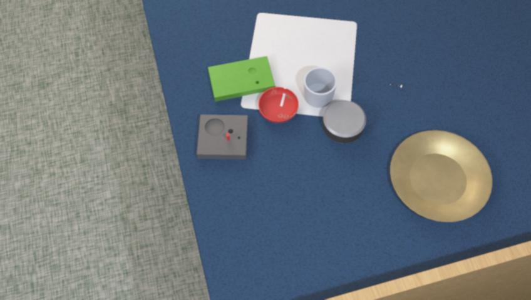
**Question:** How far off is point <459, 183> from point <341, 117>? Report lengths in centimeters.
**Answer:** 26.0 cm

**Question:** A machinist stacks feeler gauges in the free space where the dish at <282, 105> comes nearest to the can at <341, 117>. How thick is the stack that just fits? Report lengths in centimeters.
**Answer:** 5.4 cm

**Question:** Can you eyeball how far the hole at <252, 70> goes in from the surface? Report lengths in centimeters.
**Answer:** 0.3 cm

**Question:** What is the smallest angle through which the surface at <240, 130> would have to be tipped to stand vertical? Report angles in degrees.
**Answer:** 90 degrees

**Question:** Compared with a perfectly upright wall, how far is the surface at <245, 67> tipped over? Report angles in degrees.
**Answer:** 89 degrees

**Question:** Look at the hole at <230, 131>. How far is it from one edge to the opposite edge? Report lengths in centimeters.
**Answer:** 1.1 cm

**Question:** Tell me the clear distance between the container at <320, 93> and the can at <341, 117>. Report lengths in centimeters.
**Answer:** 1.3 cm

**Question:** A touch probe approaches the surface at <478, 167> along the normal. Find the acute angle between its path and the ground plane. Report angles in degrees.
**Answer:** 59 degrees

